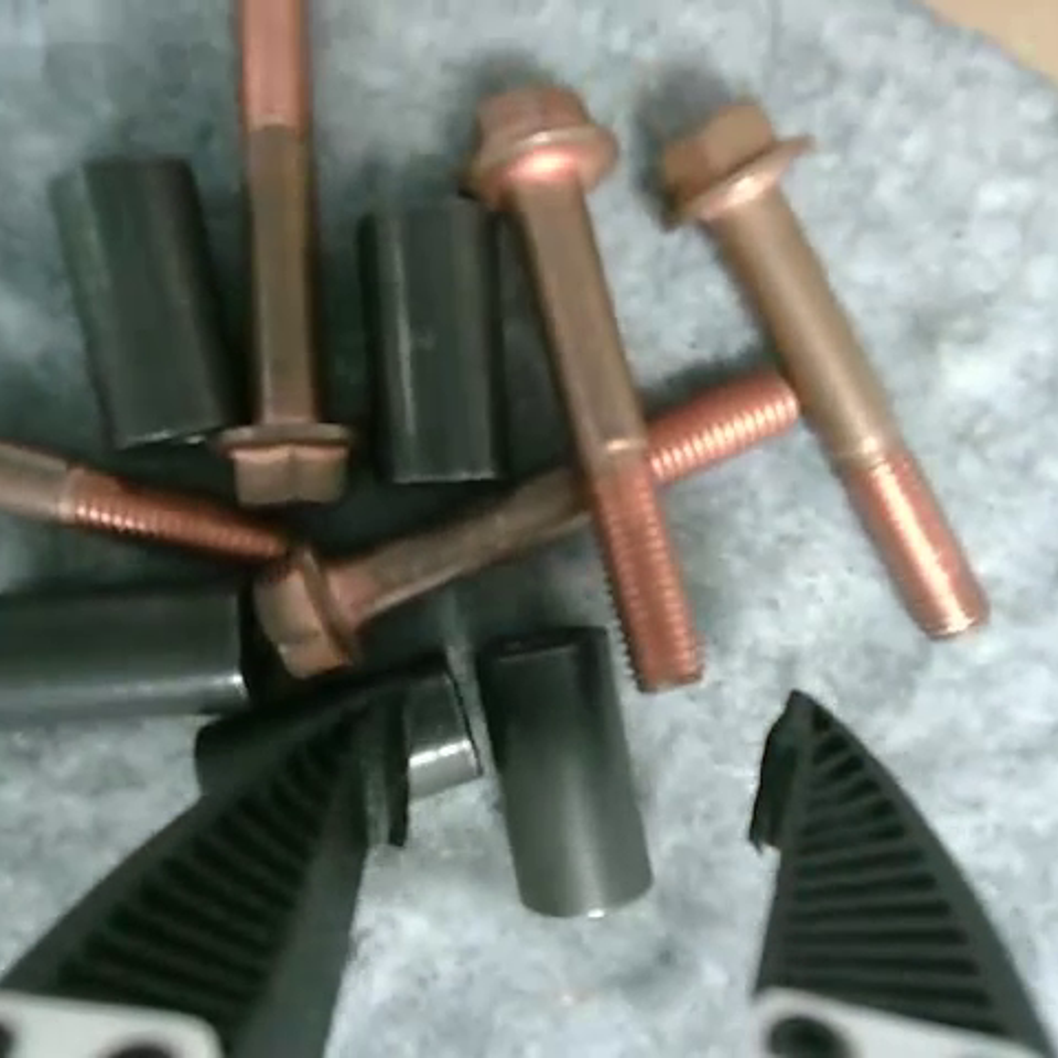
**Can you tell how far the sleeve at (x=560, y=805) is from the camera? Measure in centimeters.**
12.4 centimeters from the camera.

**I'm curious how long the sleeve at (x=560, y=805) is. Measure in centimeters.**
Estimated 3.6 centimeters.

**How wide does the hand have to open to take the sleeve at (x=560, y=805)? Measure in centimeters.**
About 1.7 centimeters.

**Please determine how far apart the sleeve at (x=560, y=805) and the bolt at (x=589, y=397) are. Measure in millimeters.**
51 millimeters

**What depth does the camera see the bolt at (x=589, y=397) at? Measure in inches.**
Roughly 4.6 inches from the viewpoint.

